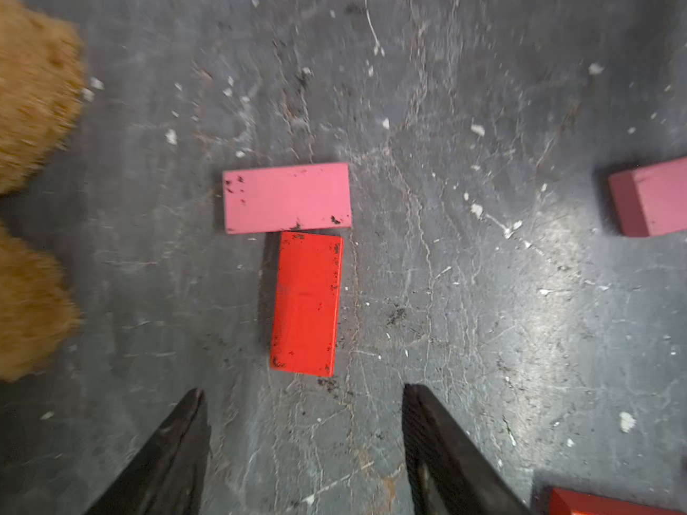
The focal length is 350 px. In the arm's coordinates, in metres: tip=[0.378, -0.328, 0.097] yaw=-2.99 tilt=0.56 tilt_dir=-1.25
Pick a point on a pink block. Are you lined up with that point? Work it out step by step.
Pink block: pixel (285, 197)
Spot straight below the gripper: (322, 346)
Gap right in the picture ≈ -0.017 m
Gap up in the picture ≈ 0.063 m
Picture right, in the arm's axes = (cos(yaw), sin(yaw)) = (cos(-2.99), sin(-2.99)) = (-0.989, -0.151)
Picture up, in the arm's axes = (-sin(yaw), cos(yaw)) = (0.151, -0.989)
Move = gap right × picture right + gap up × picture up = -0.017 × (-0.989, -0.151) + 0.063 × (0.151, -0.989) = (0.026, -0.060) m
Goal = tip + move = (0.378, -0.328) + (0.026, -0.060) = (0.404, -0.388) m
Length of the move = √(0.026² + (-0.060)²) = 0.065 m
Lined up (within 0.02 m)? 0.065 ≥ 0.02, so no
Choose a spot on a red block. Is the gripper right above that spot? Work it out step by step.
Red block: pixel (305, 303)
Spot straight below the gripper: (322, 346)
Gap right in the picture ≈ -0.008 m
Gap up in the picture ≈ 0.018 m
Picture right, in the arm's axes = (cos(yaw), sin(yaw)) = (cos(-2.99), sin(-2.99)) = (-0.989, -0.151)
Picture up, in the arm's axes = (-sin(yaw), cos(yaw)) = (0.151, -0.989)
Move = gap right × picture right + gap up × picture up = -0.008 × (-0.989, -0.151) + 0.018 × (0.151, -0.989) = (0.011, -0.017) m
Goal = tip + move = (0.378, -0.328) + (0.011, -0.017) = (0.389, -0.345) m
Length of the move = √(0.011² + (-0.017)²) = 0.02025 m
Lined up (within 0.02 m)? 0.02025 ≥ 0.02, so no
